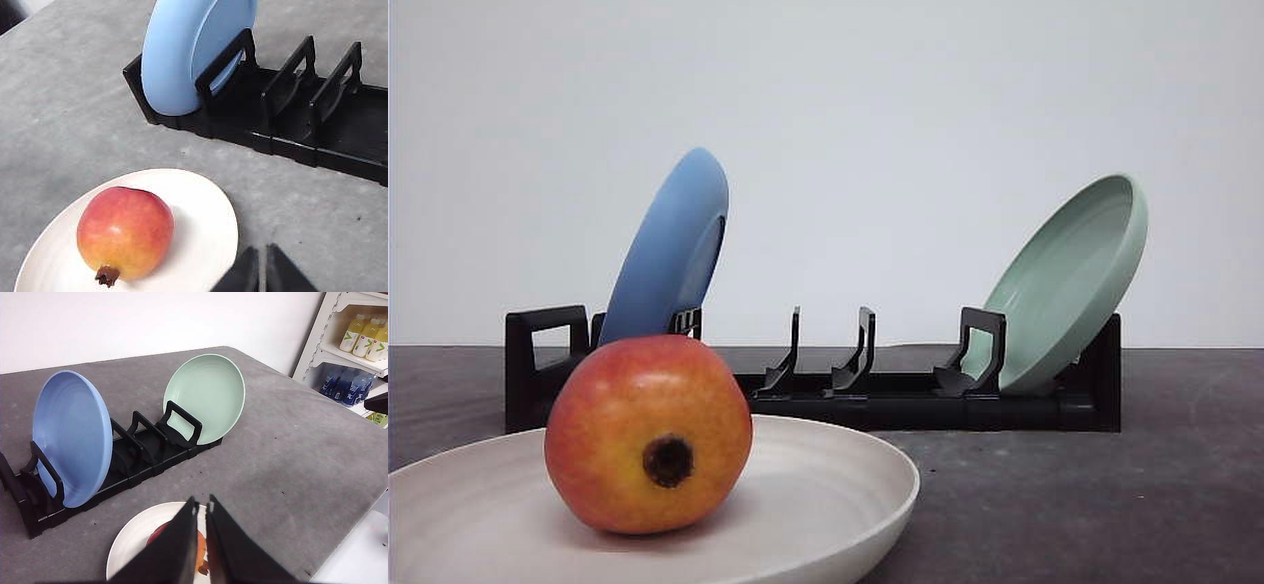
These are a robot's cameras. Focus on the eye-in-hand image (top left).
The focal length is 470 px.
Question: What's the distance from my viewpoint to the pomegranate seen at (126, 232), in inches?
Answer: 15.1 inches

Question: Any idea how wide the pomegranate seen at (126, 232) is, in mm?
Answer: 80 millimetres

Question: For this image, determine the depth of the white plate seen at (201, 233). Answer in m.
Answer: 0.438 metres

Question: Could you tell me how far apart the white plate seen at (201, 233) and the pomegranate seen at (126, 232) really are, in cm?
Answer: 7.8 centimetres

